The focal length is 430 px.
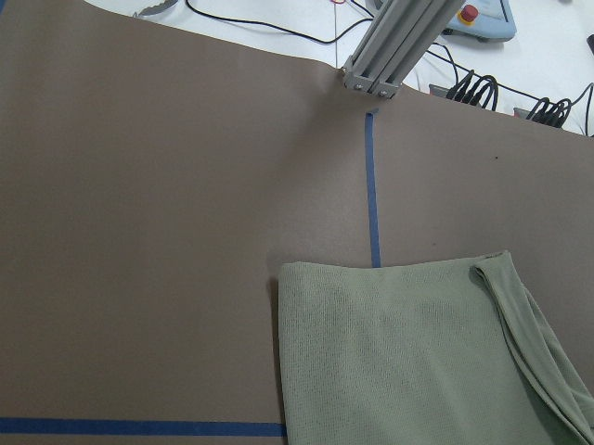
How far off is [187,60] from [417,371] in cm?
39.5

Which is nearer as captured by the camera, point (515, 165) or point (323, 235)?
point (323, 235)

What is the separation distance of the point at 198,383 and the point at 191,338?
3.6 centimetres

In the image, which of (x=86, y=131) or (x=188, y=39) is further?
(x=188, y=39)

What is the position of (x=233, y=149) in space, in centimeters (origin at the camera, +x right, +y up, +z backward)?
(-6.5, 7.7, -44.1)

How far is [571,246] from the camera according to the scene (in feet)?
1.794

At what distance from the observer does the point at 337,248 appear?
43.7 centimetres

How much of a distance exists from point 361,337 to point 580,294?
0.306 meters

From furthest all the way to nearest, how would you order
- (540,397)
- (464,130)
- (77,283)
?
(464,130) > (540,397) > (77,283)

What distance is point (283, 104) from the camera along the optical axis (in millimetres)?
484

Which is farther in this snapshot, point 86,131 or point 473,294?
point 473,294

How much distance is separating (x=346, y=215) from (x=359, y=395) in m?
0.177

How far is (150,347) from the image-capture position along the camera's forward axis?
0.346 meters

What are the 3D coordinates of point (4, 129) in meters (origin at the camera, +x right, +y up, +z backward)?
(-0.256, 0.084, -0.375)

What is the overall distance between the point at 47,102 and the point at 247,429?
340 millimetres

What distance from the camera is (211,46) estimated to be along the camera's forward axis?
1.582ft

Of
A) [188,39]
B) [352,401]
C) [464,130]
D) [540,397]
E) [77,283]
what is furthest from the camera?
[464,130]

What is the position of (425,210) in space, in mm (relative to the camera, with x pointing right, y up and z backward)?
(146, 16, -493)

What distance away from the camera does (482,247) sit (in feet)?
1.637

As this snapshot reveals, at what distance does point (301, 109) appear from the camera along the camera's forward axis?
0.489 metres

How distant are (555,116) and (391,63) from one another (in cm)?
40.0

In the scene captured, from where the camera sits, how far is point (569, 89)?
2.816ft

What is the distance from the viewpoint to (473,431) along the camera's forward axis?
0.402 meters
